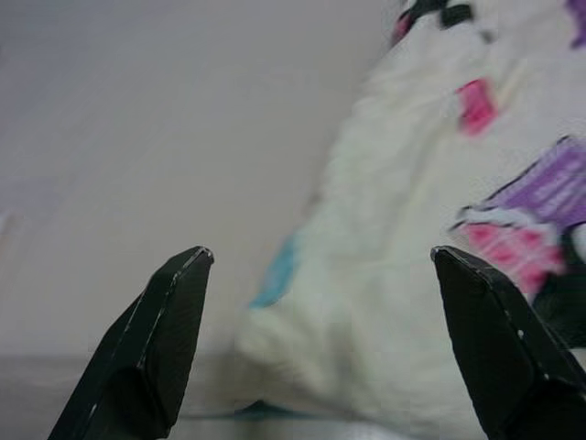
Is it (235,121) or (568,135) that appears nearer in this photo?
(568,135)

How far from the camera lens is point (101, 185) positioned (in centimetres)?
47.3

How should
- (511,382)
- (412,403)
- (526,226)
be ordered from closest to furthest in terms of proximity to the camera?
(511,382) < (412,403) < (526,226)

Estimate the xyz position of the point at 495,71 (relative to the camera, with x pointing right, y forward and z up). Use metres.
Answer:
(0.253, 0.473, 0.187)

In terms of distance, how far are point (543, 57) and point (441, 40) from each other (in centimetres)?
13.8

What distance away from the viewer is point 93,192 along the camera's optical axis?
18.47 inches

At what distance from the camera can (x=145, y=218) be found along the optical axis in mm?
432

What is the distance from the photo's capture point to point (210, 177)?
44.9cm

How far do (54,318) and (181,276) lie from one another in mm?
385

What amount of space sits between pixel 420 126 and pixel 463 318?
0.356m

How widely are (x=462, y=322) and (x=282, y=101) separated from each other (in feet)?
1.483

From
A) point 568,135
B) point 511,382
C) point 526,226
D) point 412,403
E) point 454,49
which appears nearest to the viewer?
point 511,382

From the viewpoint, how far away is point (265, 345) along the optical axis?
11.98 inches

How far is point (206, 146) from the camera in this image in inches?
18.88

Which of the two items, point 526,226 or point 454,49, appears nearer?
point 526,226

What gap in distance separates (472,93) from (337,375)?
14.28 inches

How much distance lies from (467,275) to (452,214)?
28.7cm

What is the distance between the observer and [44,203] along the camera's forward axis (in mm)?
474

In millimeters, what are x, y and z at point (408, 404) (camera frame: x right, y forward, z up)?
(84, 280, -140)

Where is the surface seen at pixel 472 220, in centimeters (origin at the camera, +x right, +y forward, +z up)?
(16.6, 35.4, -0.2)

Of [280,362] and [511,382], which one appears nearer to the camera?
[511,382]

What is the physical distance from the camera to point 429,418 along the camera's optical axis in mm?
282

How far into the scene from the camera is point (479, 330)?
0.083 metres
